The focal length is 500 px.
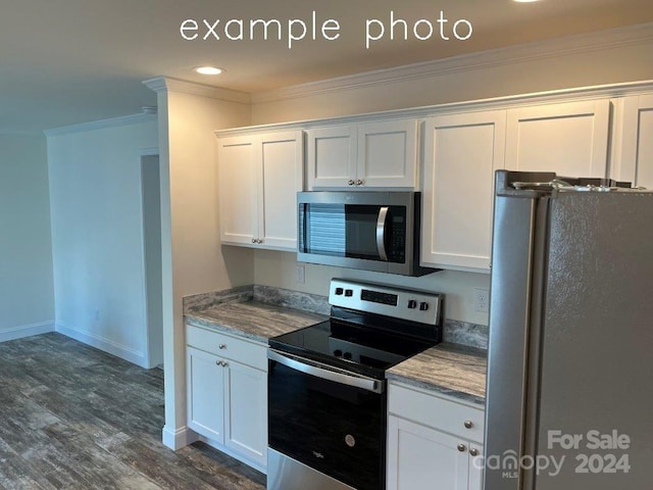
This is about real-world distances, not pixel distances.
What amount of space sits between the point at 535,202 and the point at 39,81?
319cm

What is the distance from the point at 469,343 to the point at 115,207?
12.5 feet

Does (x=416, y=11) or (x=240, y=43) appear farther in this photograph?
(x=240, y=43)

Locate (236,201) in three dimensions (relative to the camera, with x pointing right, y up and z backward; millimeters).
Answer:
(-591, 284, -3266)

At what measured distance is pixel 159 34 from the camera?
2127 mm

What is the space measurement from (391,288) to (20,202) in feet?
15.9

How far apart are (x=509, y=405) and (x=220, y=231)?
2.78 metres

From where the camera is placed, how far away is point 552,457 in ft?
2.69

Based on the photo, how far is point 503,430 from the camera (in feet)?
2.83

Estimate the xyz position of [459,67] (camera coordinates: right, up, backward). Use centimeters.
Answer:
(68, 90, -253)

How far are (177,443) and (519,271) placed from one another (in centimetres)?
311

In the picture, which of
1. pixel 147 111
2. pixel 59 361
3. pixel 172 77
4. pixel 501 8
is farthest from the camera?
pixel 59 361

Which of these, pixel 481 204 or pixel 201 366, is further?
pixel 201 366

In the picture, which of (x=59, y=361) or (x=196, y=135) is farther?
(x=59, y=361)

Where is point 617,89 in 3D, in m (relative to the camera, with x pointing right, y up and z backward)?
(1.08, 0.58, -1.85)

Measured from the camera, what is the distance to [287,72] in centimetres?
285

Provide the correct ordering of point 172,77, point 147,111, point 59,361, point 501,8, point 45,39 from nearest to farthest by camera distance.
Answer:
point 501,8 → point 45,39 → point 172,77 → point 147,111 → point 59,361

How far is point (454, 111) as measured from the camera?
7.43ft

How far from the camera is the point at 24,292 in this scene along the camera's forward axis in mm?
5852

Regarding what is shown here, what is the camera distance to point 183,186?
315 cm

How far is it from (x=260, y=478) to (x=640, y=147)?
2.63 metres

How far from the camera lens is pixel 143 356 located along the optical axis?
4941 millimetres

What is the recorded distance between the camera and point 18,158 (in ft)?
18.5
